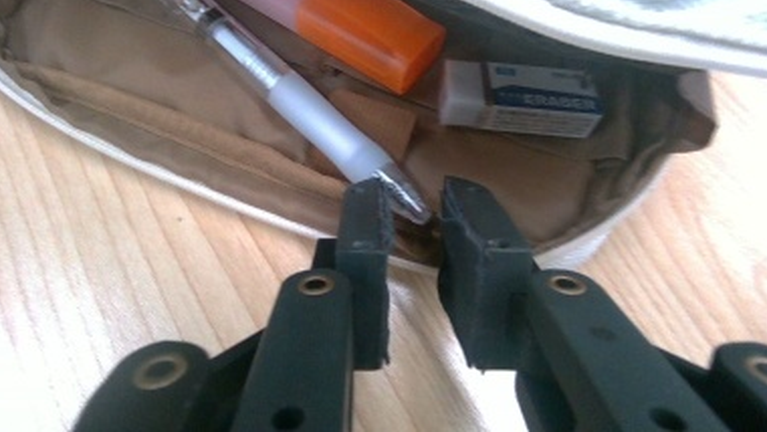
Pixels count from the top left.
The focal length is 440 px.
**How long is the white eraser at pixel x=509, y=97 in reality?**
around 1.8 in

**Let me know the depth of the highlighter at pixel x=344, y=15.**
around 5.1 in

**What's the actual width across the white eraser at pixel x=509, y=97?**
around 0.7 in

